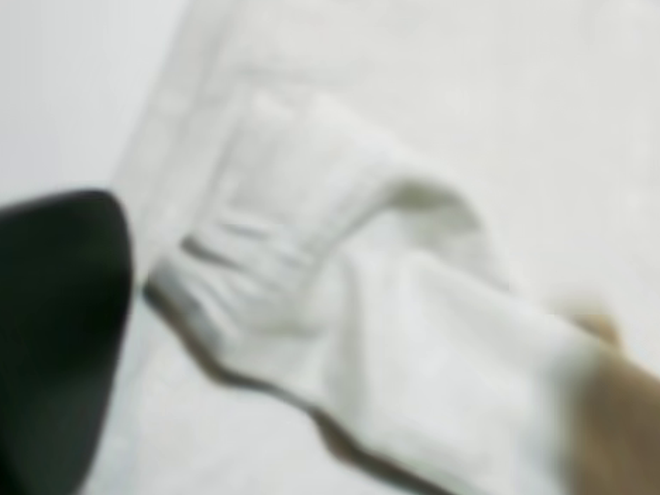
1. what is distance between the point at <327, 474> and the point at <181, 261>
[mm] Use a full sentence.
Going straight from the point at <327, 474> to the point at <181, 261> covers 49 mm.
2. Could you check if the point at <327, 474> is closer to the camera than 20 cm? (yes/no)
yes
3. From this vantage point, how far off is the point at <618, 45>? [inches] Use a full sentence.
The point at <618, 45> is at a depth of 5.9 in.
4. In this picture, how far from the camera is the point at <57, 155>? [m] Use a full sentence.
Seen from the camera, the point at <57, 155> lies at a depth of 0.146 m.
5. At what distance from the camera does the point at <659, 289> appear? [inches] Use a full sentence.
The point at <659, 289> sits 5.8 in from the camera.
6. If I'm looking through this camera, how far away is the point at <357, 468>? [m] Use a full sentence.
The z-distance from the camera to the point at <357, 468> is 0.143 m.
